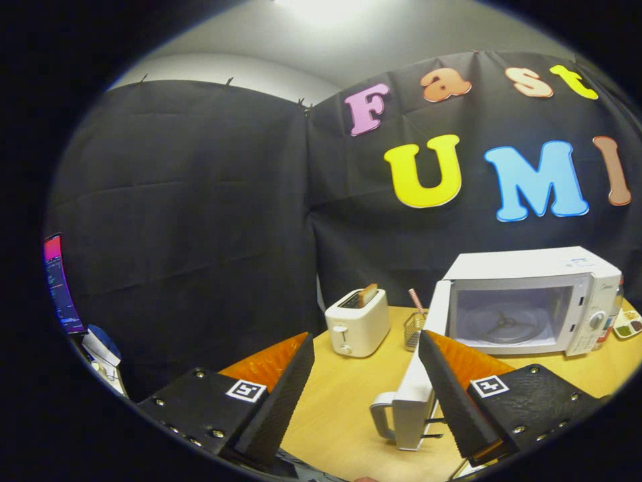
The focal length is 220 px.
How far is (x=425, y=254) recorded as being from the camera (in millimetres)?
741

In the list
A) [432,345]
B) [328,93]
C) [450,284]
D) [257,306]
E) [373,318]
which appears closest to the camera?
[432,345]

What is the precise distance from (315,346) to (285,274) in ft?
1.308

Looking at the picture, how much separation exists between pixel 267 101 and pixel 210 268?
0.937 m

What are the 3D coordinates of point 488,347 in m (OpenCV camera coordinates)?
(0.352, 0.270, 0.319)

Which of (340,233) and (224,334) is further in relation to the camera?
(340,233)

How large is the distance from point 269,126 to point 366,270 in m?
0.900

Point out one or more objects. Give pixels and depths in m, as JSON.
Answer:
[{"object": "microwave", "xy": [533, 302], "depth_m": 0.368}]

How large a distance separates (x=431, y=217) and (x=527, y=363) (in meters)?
0.635

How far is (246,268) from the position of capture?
32.72 inches

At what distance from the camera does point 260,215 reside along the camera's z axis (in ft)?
2.896

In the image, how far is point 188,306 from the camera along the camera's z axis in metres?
0.663

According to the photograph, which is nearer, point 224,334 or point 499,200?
point 499,200

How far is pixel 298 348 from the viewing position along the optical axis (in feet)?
0.391

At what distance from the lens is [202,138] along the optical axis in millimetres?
706

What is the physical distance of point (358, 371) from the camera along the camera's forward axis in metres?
0.448

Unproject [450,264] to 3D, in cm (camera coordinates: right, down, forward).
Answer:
(45.7, 9.3, 67.8)

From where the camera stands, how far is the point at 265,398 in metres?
0.066
